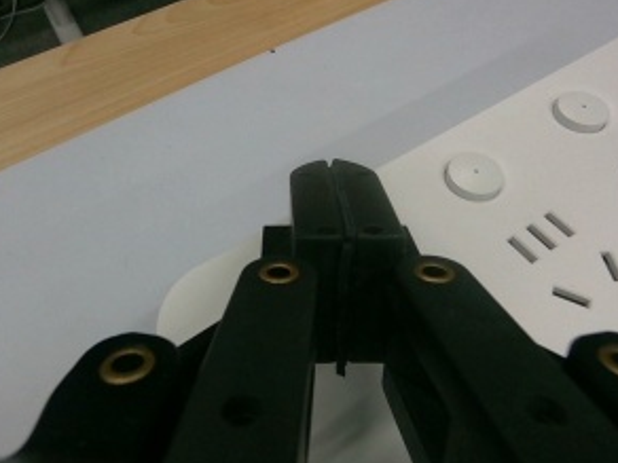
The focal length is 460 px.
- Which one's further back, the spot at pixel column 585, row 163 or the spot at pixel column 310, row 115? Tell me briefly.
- The spot at pixel column 310, row 115 is more distant.
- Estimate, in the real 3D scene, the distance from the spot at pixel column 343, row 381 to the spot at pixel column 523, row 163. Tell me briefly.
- Estimated: 7.6 cm.
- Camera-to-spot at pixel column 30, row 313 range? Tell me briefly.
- The depth is 13.6 cm.
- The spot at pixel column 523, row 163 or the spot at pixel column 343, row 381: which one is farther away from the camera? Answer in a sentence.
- The spot at pixel column 523, row 163 is the farther one.
